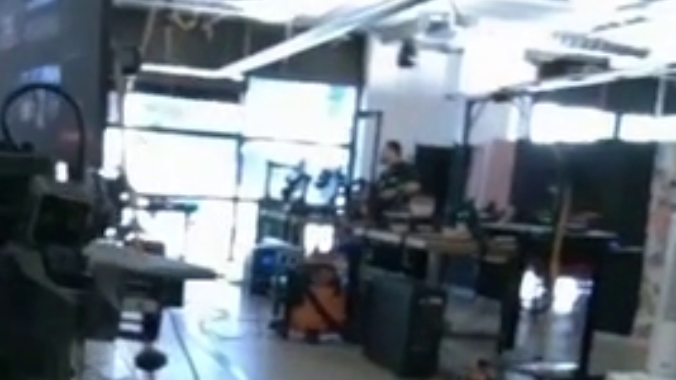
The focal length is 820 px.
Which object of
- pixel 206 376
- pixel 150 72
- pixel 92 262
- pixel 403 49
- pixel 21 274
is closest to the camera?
pixel 21 274

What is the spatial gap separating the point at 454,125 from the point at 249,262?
1.722m

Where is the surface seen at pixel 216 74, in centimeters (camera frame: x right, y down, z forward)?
(-84.7, -78.5, 576.1)

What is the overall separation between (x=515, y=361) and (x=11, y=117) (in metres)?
4.699

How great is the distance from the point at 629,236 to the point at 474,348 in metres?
1.206

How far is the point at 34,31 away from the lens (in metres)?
1.343

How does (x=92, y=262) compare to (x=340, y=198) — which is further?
(x=340, y=198)

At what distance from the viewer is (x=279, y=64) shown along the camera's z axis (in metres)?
5.929

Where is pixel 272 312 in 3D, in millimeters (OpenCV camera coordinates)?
(-482, 889, 5986)

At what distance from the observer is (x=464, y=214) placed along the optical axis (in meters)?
5.879

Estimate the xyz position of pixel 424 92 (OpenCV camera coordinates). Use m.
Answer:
(0.561, -0.661, 6.146)

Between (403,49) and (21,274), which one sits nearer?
(21,274)

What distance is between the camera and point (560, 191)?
5.796m

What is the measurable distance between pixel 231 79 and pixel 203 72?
0.203 metres

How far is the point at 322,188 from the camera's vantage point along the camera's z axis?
5979mm

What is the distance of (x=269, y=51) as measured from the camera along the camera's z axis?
581.3cm

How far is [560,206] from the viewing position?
18.961 feet

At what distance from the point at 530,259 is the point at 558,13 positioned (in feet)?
5.588

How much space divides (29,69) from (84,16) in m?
0.205

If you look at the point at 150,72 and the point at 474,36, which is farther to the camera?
the point at 474,36

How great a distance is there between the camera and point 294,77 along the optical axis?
19.539 ft

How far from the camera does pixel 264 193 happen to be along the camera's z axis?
586.9 cm

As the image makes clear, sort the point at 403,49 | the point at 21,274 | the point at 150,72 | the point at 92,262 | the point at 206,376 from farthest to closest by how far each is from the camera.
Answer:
the point at 403,49, the point at 150,72, the point at 206,376, the point at 92,262, the point at 21,274
